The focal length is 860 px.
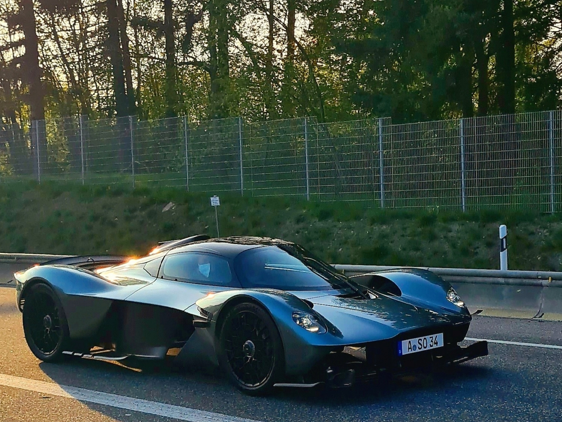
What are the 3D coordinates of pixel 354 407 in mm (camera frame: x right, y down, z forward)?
(530, 1415, 6171)

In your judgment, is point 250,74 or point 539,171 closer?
point 539,171

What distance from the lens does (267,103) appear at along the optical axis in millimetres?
27934

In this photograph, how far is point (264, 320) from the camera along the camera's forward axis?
6.45m

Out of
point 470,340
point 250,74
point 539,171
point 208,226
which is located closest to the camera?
point 470,340

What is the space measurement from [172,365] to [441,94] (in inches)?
598

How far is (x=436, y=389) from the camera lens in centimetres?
662

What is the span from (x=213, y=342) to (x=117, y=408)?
0.90 meters

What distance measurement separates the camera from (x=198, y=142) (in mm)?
22936

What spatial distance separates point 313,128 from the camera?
794 inches

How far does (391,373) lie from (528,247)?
10.6 meters

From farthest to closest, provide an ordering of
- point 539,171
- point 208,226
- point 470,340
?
1. point 208,226
2. point 539,171
3. point 470,340

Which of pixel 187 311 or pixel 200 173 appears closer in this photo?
pixel 187 311

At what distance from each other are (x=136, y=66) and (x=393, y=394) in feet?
105

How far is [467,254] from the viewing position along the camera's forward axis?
16850mm

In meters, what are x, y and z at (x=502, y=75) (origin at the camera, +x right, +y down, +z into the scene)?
(5.91, -3.60, 22.88)

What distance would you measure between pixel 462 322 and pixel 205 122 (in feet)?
53.8

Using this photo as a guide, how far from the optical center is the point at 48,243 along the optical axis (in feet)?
83.6

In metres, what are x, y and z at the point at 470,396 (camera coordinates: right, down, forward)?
(1.42, 1.38, 6.39)

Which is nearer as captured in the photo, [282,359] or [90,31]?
[282,359]

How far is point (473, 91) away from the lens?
889 inches

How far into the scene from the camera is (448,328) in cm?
674

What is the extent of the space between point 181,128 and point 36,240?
6196 millimetres
